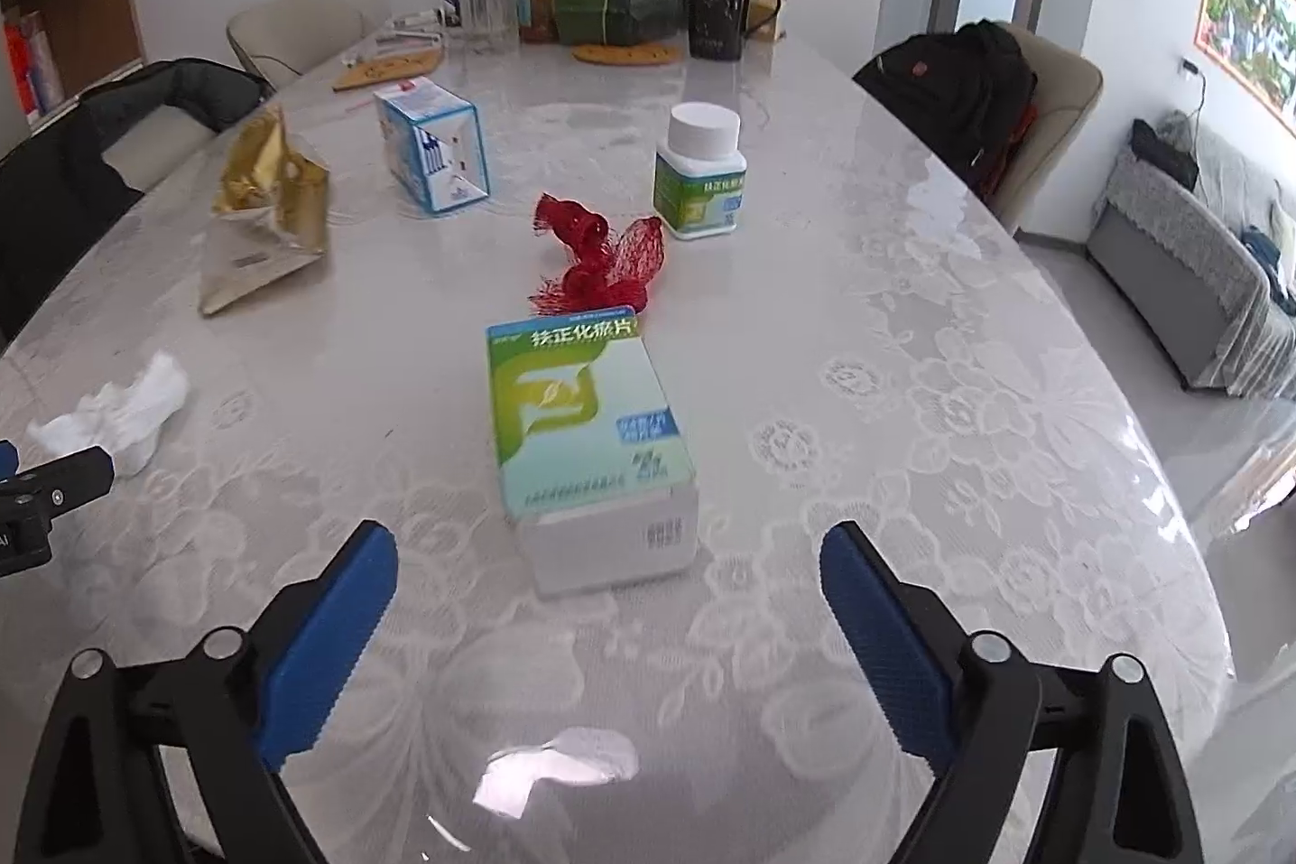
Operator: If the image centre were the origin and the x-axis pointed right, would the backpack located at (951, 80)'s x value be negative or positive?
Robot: positive
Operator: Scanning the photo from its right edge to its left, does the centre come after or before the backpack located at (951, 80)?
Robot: after
